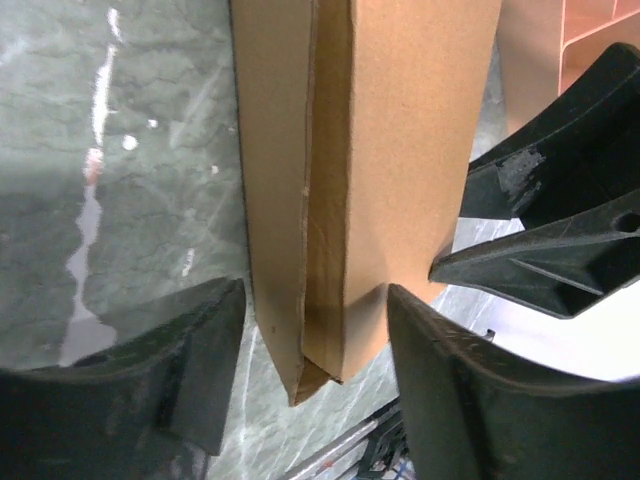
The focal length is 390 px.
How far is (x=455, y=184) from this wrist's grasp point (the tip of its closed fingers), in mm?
76

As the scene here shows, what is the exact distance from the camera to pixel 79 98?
0.100m

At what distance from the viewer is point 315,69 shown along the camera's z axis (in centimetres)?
9.8

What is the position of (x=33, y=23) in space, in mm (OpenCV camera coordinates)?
(-65, -50, 88)

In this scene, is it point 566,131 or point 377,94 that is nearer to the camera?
point 377,94

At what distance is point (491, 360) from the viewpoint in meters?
0.082

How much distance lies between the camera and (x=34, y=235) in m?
0.102

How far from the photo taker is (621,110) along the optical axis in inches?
6.92

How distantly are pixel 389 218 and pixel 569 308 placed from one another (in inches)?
4.72

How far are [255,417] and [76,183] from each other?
0.154 metres

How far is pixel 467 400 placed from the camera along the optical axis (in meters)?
0.066

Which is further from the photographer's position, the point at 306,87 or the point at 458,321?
the point at 458,321

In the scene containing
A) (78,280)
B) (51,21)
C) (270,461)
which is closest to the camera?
(51,21)

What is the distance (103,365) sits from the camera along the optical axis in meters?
0.071

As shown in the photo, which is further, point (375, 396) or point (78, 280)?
point (375, 396)

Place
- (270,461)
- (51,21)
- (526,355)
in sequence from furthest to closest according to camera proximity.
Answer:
(526,355)
(270,461)
(51,21)

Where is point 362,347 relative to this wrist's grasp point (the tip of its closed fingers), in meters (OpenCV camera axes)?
(0.016, 0.022, 0.004)

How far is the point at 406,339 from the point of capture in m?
0.112

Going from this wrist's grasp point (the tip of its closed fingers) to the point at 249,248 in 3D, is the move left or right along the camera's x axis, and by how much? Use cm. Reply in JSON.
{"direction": "left", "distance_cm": 2.9}

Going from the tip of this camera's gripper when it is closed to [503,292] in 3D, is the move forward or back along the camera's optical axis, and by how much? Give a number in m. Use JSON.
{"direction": "forward", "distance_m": 0.041}

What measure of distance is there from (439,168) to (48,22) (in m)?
0.128

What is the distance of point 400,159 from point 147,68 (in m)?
0.080

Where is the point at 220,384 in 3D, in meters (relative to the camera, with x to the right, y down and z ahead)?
(-0.029, 0.041, 0.113)

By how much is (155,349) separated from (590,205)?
0.208 m

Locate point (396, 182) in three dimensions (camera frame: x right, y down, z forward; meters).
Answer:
(0.026, -0.020, 0.130)

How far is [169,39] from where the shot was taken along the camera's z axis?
4.37 inches

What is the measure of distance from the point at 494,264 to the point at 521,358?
0.101 metres
